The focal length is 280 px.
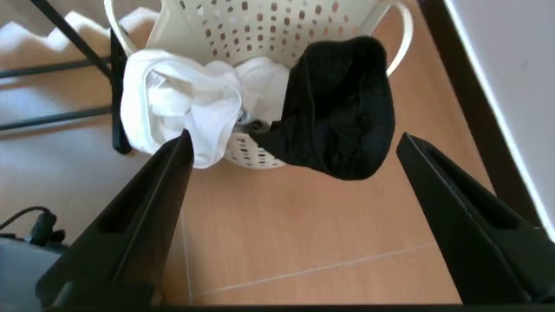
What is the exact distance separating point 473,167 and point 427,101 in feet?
0.756

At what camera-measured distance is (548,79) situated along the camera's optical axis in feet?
2.249

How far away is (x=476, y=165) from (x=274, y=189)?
1.908 feet

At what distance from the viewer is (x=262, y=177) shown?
2.460ft

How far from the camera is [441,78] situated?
2.817ft

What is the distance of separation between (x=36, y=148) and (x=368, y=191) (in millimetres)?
902

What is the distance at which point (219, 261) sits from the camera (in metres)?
0.696

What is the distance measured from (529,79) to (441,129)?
24.2 cm

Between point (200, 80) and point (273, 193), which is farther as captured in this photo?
point (273, 193)

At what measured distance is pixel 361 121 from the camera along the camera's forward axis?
1.339 ft

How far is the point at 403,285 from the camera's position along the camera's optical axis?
2.293 ft

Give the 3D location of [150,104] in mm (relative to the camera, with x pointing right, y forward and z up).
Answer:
(-181, 409, 76)

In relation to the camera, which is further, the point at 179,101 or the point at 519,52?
the point at 519,52

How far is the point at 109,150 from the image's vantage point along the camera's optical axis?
29.56 inches

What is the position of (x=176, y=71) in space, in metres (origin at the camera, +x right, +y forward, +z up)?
(-0.141, 0.402, 0.122)

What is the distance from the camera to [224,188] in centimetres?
73.9

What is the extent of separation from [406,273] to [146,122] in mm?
696

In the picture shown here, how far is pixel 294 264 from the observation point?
2.299 ft

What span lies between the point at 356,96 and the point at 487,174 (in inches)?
25.08

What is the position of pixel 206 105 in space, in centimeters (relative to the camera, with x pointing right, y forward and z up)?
(-10.2, 42.5, 7.7)

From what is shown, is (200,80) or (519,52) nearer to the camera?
(200,80)
